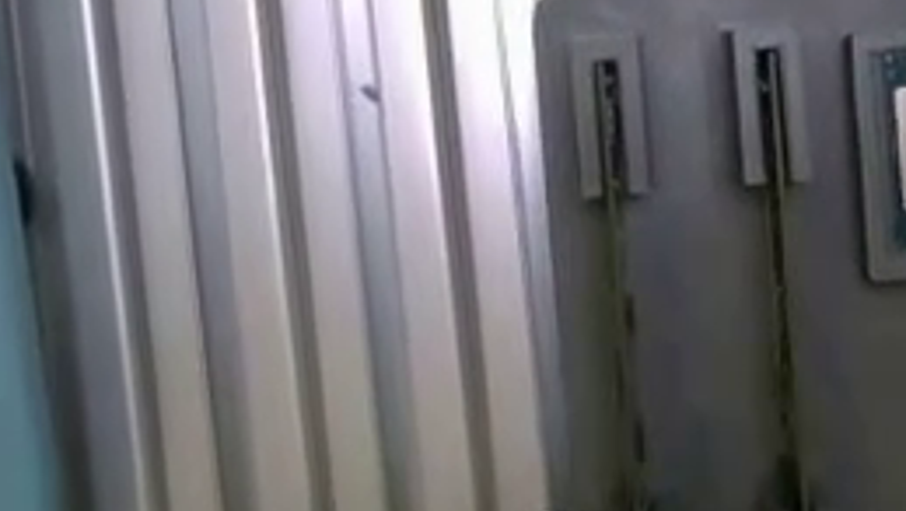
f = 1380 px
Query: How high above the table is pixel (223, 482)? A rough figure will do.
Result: 0 mm
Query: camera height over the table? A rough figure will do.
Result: 334 mm
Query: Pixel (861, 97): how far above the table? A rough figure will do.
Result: 15 mm
